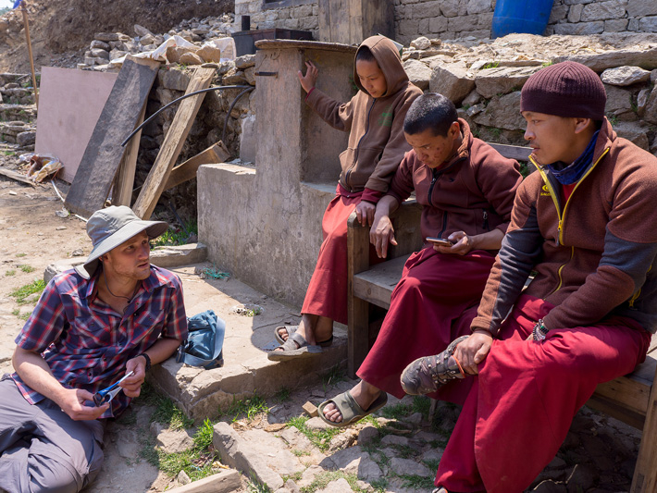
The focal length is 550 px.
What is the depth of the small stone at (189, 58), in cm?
716.0
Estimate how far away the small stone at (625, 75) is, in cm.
309.6
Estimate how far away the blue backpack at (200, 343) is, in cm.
317.8
